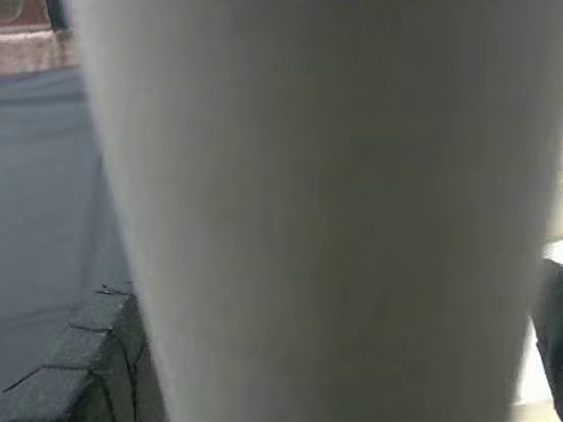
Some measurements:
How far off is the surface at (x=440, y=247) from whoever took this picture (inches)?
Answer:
2.2
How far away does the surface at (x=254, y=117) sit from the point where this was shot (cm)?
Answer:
5.2
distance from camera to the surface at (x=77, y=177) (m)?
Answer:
0.455
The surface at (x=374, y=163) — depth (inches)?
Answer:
2.0
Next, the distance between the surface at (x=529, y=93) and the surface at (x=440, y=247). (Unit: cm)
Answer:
1.8
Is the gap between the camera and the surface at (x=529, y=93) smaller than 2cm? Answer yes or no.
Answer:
no
